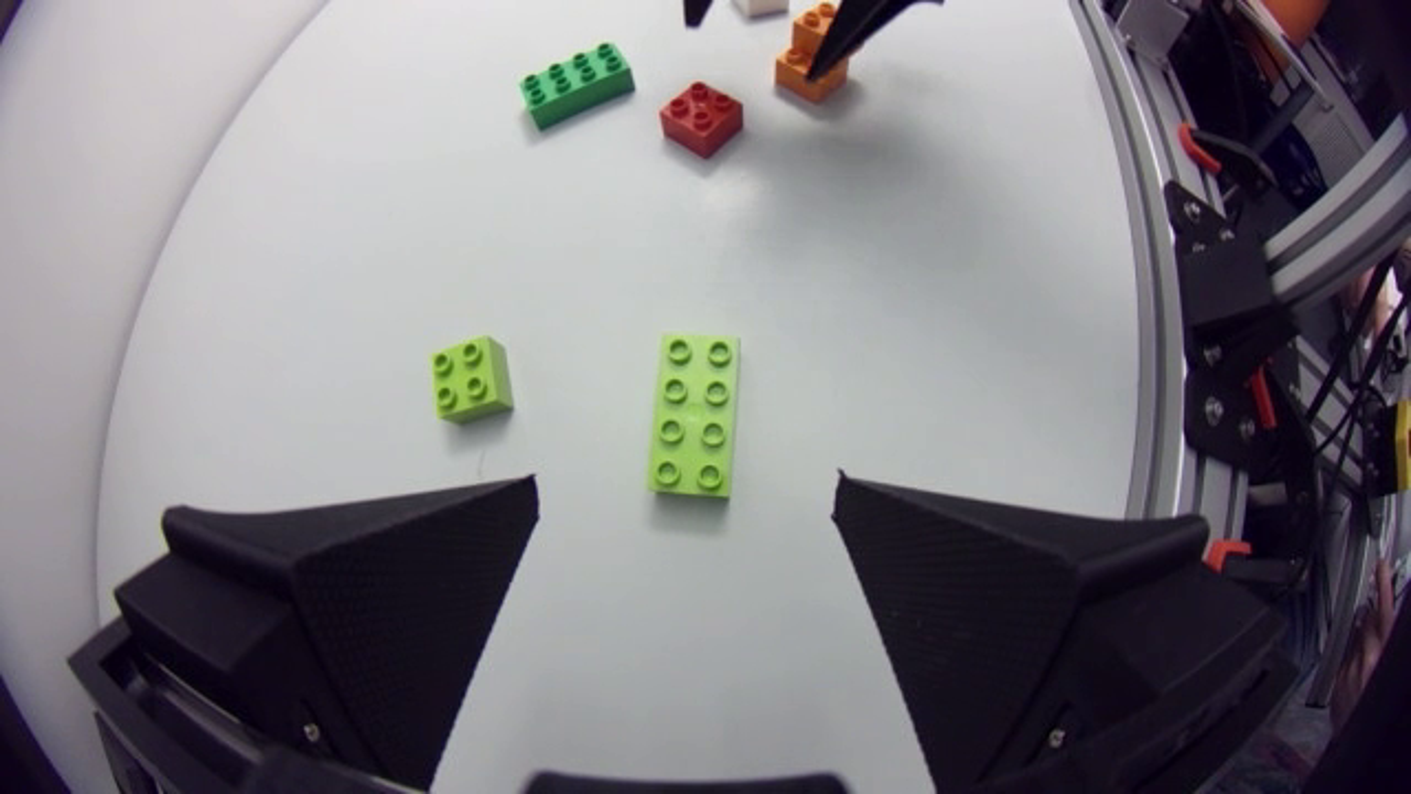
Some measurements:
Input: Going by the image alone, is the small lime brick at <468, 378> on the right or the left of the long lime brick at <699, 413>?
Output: left
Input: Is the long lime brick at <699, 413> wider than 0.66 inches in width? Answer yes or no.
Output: yes
